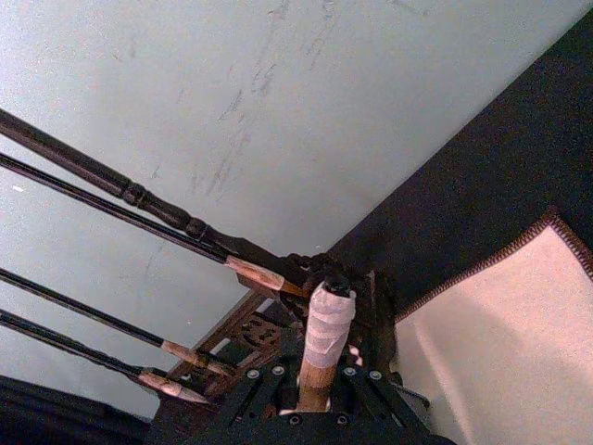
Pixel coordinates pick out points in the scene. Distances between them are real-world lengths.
the spot at pixel 548,351 distance from the spot at pixel 124,336 - 691 mm
the spot at pixel 319,374 z-depth - 139 mm
the spot at pixel 153,188 depth value - 425 mm
lens-to-spot at pixel 124,336 distance - 681 mm
the spot at pixel 548,351 camera distance - 170 mm
the spot at pixel 485,384 z-depth - 189 mm
